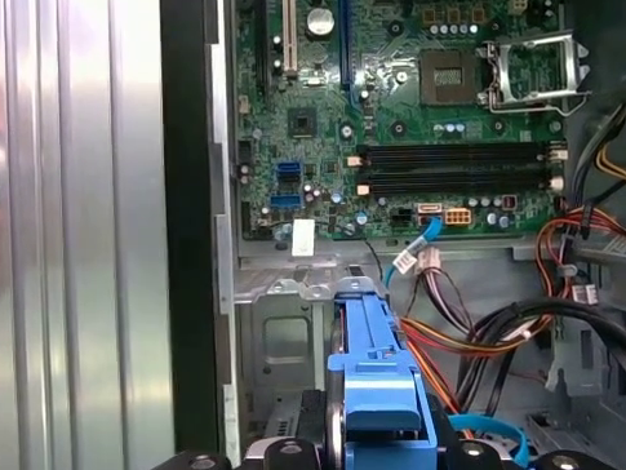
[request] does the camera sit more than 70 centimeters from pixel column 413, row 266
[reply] no
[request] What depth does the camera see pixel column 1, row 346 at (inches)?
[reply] Along the camera's viewing axis, pixel column 1, row 346 is 16.2 inches out.
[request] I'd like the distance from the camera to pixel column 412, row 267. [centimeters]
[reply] Pixel column 412, row 267 has a depth from the camera of 38.6 centimeters.
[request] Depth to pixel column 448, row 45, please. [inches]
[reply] Along the camera's viewing axis, pixel column 448, row 45 is 14.5 inches out.
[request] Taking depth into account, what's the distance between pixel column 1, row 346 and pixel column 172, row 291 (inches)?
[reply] In the real scene, pixel column 1, row 346 and pixel column 172, row 291 are separated by 10.5 inches, point to point.
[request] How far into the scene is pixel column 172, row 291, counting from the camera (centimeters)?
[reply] Relative to the camera, pixel column 172, row 291 sits at a depth of 22.6 centimeters.
